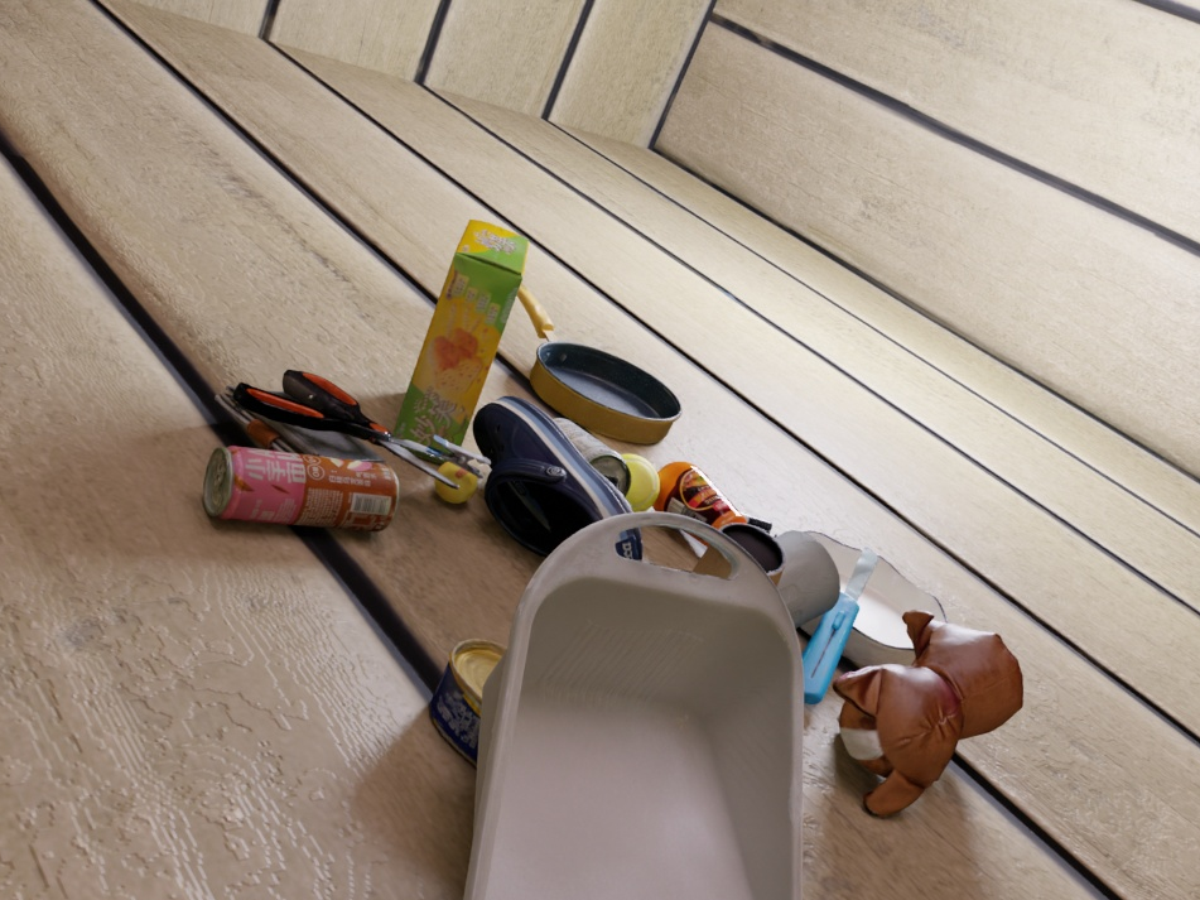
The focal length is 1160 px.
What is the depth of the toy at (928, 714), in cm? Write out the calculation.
Edges: (863, 807), (1021, 668)
True size parallel to the image plane ≈ 17.6 cm
Size in the image = √((1021 − 863)² + (807 − 668)²) = 210 px
Distance = focal length × true size / size in the image = 1160 × 17.6 / 210 = 97.2 cm
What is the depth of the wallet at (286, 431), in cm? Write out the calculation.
Edges: (215, 395), (381, 462)
True size parallel to the image plane ≈ 16.0 cm
Size in the image = √((381 − 215)² + (462 − 395)²) = 179 px
Distance = focal length × true size / size in the image = 1160 × 16.0 / 179 = 103.7 cm
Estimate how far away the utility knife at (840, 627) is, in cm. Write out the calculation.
Edges: (867, 549), (805, 704)
True size parallel to the image plane ≈ 15.6 cm
Size in the image = √((867 − 805)² + (704 − 549)²) = 167 px
Distance = focal length × true size / size in the image = 1160 × 15.6 / 167 = 108.4 cm
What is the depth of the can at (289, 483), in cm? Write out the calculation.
Edges: (202, 481), (398, 499)
True size parallel to the image plane ≈ 15.9 cm
Size in the image = √((398 − 202)² + (499 − 481)²) = 197 px
Distance = focal length × true size / size in the image = 1160 × 15.9 / 197 = 93.6 cm
